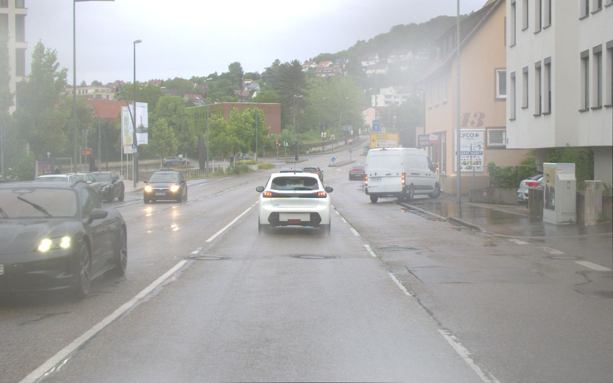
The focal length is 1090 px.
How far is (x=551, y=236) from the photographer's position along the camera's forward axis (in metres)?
24.5

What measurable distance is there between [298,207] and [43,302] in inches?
480

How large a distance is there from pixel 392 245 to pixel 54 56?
42.6m

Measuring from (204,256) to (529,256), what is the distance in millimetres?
5600

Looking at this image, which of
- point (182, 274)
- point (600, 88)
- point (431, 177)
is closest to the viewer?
point (182, 274)

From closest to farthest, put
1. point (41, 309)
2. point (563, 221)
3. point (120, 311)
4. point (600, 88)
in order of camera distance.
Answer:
point (120, 311) → point (41, 309) → point (563, 221) → point (600, 88)

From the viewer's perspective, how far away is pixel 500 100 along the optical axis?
5719 centimetres

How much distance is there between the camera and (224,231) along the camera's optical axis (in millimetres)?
25687

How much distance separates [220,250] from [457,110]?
130 ft

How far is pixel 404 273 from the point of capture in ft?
53.0

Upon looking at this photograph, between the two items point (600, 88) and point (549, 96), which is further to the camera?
point (549, 96)

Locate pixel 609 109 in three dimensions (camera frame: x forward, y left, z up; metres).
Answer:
(31.44, -8.76, 2.23)

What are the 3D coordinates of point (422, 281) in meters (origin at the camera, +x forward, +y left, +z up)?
(15.13, -1.64, -1.30)

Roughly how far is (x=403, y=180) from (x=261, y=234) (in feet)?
85.8

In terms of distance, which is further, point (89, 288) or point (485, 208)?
point (485, 208)

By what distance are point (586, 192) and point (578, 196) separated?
0.74 feet

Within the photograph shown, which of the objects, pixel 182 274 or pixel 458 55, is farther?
pixel 458 55

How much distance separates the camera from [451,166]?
2454 inches

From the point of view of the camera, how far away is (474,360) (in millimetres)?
8946

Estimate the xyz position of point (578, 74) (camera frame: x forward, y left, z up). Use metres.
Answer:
(34.27, -8.57, 3.52)

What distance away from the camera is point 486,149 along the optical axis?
57272mm

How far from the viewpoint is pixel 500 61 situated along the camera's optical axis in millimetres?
57164

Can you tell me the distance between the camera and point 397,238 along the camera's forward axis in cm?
2409
